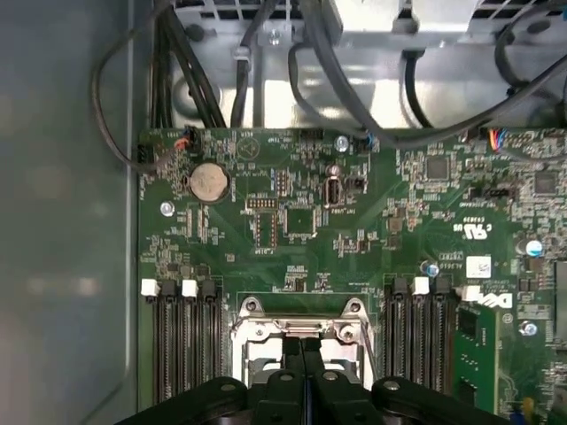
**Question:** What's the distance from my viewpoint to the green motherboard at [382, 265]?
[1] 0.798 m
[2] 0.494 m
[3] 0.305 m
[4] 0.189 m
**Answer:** [4] 0.189 m

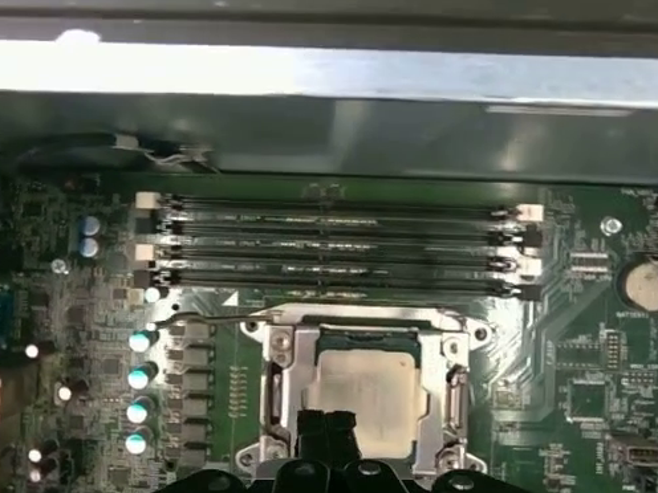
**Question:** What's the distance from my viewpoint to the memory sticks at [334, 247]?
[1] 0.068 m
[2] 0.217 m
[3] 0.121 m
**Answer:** [2] 0.217 m

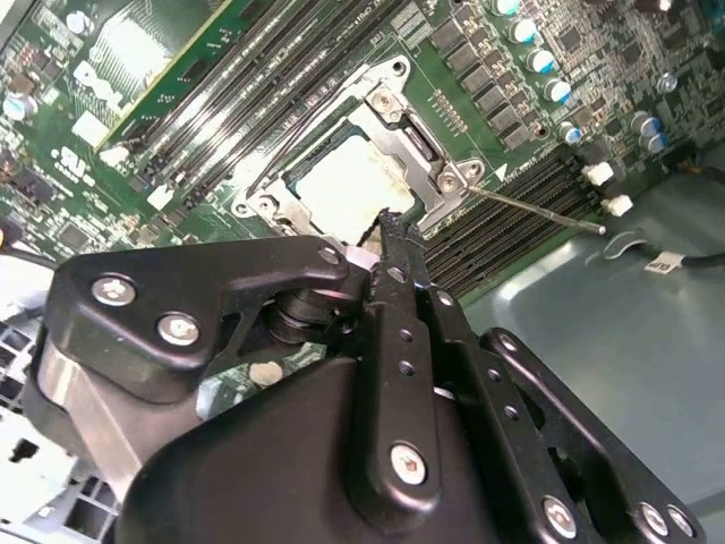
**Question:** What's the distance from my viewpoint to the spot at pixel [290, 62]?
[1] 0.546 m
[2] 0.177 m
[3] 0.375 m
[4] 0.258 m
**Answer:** [2] 0.177 m

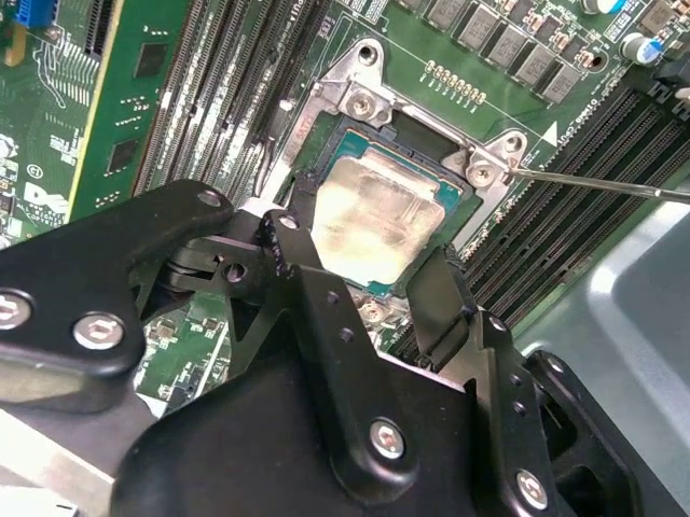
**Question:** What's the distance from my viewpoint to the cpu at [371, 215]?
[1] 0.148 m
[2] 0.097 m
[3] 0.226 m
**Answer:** [1] 0.148 m

